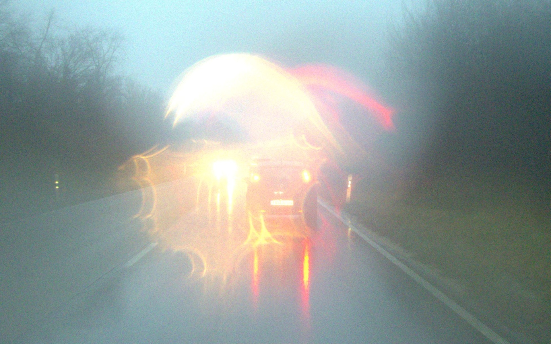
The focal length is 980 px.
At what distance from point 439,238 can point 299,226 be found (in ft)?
16.0

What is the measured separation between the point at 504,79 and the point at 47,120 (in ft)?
71.6

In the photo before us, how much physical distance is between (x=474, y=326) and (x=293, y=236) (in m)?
12.5

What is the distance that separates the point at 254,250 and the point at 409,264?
8.03 m

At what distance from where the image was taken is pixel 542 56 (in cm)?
2503

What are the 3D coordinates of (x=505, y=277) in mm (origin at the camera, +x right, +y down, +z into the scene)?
(2939, 1374, 12450)

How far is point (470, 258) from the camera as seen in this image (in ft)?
47.4

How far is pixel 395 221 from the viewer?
2214 cm

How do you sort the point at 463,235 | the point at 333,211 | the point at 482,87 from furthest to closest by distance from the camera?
the point at 482,87 > the point at 333,211 > the point at 463,235

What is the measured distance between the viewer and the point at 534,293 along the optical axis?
36.5 ft

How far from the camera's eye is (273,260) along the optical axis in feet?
71.8

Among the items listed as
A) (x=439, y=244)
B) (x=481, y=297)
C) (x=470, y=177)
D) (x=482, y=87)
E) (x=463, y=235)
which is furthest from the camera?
(x=482, y=87)

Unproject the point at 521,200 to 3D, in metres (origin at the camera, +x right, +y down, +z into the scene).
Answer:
(6.66, 0.85, 26.48)

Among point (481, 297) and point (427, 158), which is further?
point (427, 158)

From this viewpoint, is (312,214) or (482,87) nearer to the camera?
(312,214)

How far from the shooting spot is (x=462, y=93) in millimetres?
34924

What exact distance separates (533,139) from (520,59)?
364cm

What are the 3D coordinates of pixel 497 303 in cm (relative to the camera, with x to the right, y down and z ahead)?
(235, 141, 1033)

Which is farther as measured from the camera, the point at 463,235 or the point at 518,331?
the point at 463,235

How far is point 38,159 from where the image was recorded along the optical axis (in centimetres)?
4306

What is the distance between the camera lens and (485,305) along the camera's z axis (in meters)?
10.2

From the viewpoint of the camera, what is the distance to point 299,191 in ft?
71.9

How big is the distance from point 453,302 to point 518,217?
54.8 ft
